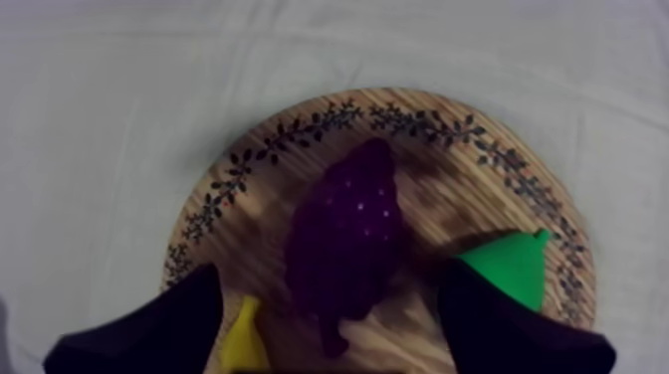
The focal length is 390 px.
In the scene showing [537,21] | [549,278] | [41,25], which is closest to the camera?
[549,278]

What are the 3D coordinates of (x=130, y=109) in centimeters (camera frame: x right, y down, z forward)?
(-17.9, -6.6, 28.4)

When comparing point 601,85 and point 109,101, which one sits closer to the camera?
point 601,85

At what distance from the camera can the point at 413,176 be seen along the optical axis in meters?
0.249

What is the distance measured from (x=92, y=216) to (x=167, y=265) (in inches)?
3.73

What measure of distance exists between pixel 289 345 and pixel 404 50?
221 millimetres

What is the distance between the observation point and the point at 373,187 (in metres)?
0.216

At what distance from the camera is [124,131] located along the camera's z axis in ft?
0.926

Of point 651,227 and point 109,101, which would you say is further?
point 109,101

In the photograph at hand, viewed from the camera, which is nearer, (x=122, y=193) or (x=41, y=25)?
(x=122, y=193)

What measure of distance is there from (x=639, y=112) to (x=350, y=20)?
24.3 cm

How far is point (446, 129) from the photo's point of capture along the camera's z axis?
247 mm

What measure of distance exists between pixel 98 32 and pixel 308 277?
1.030ft

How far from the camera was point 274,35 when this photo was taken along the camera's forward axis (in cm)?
27.8

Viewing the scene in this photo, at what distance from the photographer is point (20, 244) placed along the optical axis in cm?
28.4

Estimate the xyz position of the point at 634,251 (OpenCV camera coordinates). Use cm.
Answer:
(21.7, 4.7, 22.8)

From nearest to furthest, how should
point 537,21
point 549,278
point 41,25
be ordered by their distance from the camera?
point 549,278
point 537,21
point 41,25

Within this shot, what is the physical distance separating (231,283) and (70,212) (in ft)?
0.573

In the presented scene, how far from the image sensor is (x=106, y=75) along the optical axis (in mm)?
293

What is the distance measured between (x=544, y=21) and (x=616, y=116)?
9.5cm

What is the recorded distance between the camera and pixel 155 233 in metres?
0.269

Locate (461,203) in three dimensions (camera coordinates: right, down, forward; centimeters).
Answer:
(7.6, 1.0, 24.4)

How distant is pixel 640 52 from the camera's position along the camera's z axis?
24.5 centimetres
